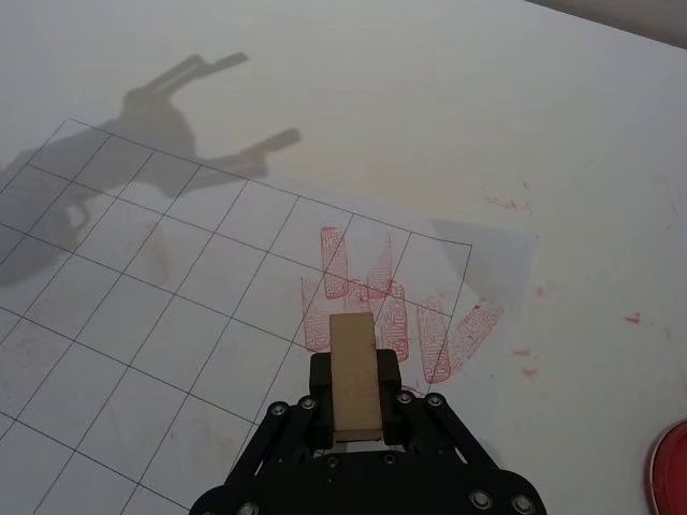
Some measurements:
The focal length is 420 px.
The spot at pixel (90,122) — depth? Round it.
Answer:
26 centimeters
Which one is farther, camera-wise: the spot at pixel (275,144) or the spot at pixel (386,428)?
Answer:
the spot at pixel (275,144)
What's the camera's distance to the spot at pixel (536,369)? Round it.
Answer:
19 centimeters
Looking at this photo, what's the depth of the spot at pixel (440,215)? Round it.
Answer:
22 centimeters
